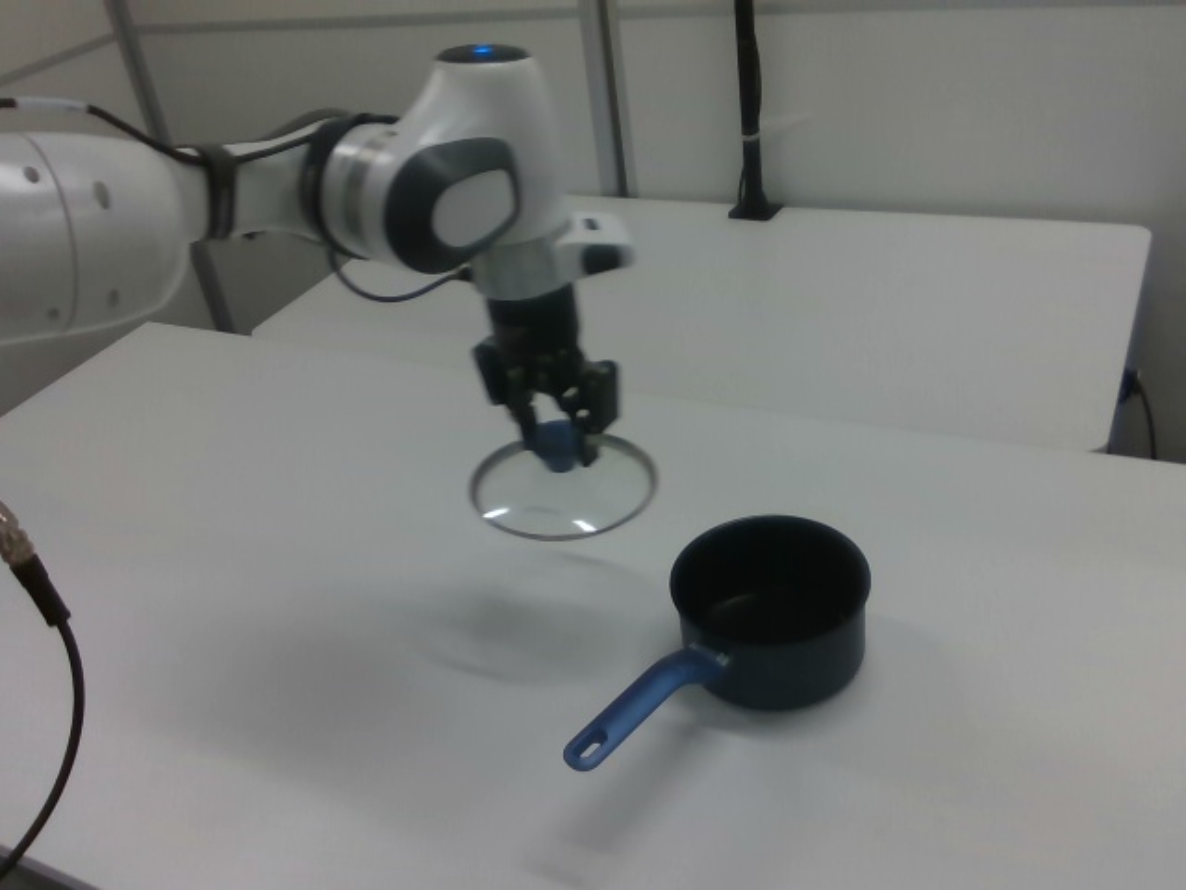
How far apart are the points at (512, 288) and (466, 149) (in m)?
0.129
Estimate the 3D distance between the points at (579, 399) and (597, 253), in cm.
13.6
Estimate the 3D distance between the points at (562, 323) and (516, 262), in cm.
7.2
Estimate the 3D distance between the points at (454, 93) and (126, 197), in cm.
25.6
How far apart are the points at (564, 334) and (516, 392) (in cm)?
8.7
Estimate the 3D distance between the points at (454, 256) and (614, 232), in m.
0.150
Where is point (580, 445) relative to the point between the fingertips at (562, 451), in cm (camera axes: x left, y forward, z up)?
-1.7, -3.9, 0.5
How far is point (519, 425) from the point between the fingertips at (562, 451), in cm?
4.4
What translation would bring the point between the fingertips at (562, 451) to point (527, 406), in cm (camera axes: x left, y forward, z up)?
3.1, -0.5, 4.0
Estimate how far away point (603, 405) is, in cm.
92.3
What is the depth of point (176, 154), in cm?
73.1
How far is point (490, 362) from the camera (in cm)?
97.5
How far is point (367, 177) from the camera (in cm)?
75.7
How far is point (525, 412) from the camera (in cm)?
99.9
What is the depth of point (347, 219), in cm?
77.9
